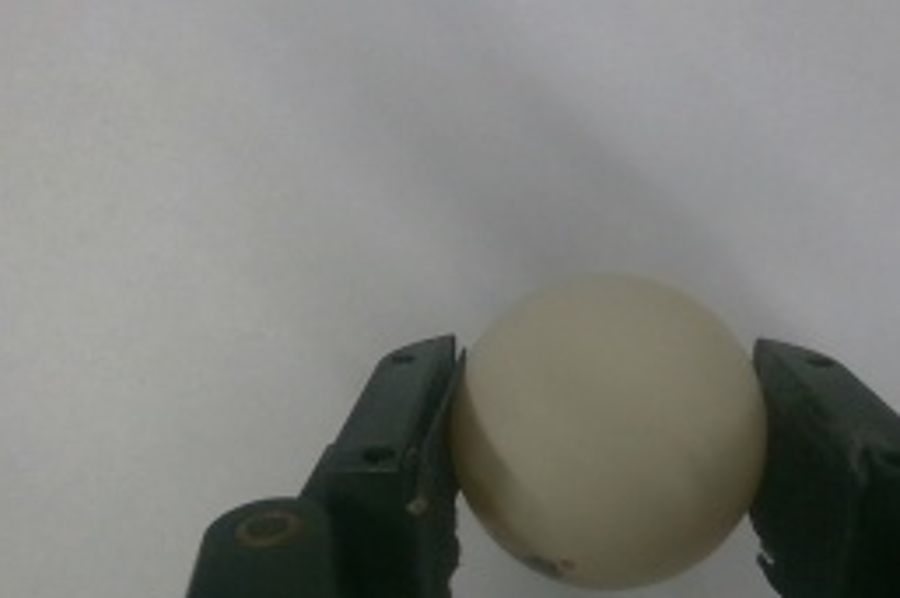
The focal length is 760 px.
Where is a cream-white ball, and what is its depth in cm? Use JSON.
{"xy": [604, 431], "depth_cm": 8.6}
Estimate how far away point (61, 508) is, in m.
0.16
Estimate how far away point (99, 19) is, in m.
0.18
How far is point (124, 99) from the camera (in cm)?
17.7
